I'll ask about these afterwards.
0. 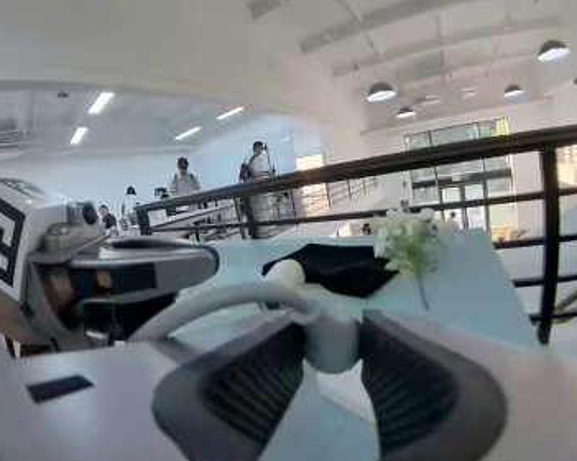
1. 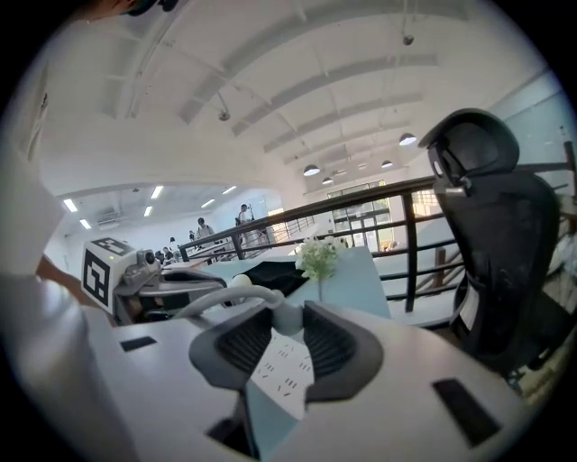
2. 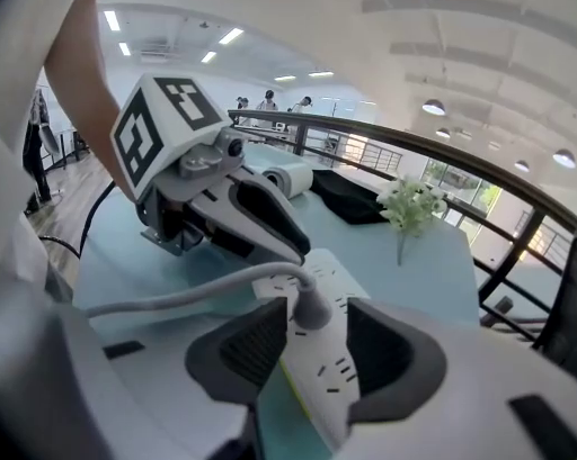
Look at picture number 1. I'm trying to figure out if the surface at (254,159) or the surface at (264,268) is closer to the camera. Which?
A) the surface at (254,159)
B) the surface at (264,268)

B

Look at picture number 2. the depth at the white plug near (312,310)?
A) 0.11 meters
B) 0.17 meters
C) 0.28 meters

A

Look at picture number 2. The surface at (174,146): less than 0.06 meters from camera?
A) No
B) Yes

A

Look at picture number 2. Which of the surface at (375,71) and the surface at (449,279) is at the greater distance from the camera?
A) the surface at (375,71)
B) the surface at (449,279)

A

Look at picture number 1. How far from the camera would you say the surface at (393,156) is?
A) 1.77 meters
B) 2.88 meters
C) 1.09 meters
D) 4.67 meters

D

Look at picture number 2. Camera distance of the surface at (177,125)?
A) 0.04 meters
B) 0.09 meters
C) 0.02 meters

B

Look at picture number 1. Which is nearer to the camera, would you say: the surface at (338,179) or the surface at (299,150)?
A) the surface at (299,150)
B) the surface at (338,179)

A

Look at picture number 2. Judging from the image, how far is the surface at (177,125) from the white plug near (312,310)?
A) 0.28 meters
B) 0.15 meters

B

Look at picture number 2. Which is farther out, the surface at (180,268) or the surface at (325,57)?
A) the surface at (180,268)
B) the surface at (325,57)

B

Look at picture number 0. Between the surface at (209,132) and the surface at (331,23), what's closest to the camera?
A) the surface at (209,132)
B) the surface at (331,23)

B

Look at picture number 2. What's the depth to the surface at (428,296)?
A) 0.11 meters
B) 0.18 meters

B

